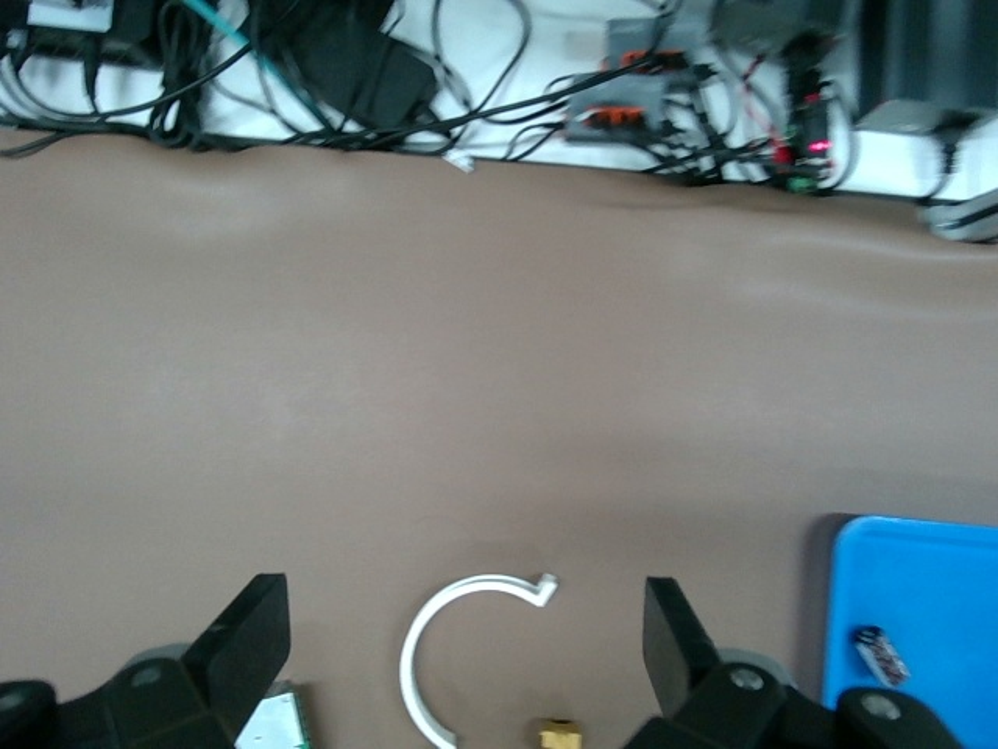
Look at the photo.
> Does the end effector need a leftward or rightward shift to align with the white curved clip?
Right
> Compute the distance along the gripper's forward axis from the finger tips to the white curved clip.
37.8 centimeters
